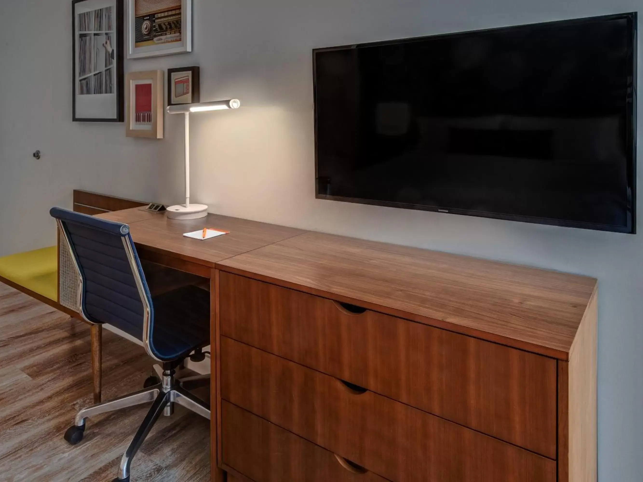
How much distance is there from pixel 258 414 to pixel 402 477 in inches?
19.1

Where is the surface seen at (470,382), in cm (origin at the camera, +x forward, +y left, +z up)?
(109, -33, -31)

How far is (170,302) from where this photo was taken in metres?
2.00

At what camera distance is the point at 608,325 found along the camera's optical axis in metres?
1.40

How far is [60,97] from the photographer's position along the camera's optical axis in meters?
3.01

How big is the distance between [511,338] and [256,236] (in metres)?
1.09

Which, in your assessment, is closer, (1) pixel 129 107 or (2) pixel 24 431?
(2) pixel 24 431

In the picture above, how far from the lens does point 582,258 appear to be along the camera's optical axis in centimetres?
141

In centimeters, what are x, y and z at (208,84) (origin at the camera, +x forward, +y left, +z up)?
(220, 51, 70)

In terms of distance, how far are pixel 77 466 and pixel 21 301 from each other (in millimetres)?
1933

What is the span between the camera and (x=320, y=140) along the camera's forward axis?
176 centimetres

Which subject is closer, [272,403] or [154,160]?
[272,403]

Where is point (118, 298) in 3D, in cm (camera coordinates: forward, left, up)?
(170, 70, -20)

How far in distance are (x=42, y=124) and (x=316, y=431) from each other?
9.29ft

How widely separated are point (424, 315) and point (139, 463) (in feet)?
4.19

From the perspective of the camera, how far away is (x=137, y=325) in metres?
1.67

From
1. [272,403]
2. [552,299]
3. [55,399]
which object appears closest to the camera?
[552,299]

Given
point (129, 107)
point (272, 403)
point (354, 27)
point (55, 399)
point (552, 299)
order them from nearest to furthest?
point (552, 299) → point (272, 403) → point (354, 27) → point (55, 399) → point (129, 107)

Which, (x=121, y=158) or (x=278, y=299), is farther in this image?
(x=121, y=158)

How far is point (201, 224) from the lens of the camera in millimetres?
2082

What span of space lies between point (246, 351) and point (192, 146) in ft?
3.94

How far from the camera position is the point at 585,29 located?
3.94ft

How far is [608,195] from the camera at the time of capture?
124 cm
